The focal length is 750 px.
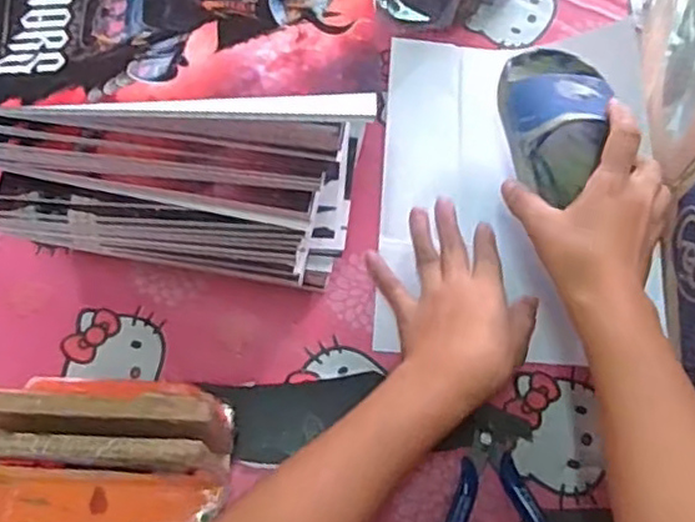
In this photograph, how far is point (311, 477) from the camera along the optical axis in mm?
406

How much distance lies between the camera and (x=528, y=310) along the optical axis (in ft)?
1.717

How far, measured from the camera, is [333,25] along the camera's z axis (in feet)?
1.221

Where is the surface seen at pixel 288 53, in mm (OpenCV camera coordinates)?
(-29, -102, 364)

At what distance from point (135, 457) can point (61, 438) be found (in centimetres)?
4.2

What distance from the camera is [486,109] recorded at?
0.627 meters

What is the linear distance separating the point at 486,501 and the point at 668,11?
393 millimetres

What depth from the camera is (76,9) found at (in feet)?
1.232

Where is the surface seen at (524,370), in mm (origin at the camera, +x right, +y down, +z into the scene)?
(128, 78, 541)

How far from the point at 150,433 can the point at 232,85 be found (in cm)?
19.5

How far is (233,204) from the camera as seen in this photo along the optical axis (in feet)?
1.499

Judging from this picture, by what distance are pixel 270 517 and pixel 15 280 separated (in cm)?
29.7

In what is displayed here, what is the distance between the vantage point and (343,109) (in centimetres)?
34.8

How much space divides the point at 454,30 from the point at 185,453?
0.437m

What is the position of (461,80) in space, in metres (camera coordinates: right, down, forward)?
(0.097, -0.155, 0.637)

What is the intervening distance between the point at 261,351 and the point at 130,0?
0.262 m

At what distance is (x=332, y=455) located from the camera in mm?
417

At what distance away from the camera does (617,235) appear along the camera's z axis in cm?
46.4
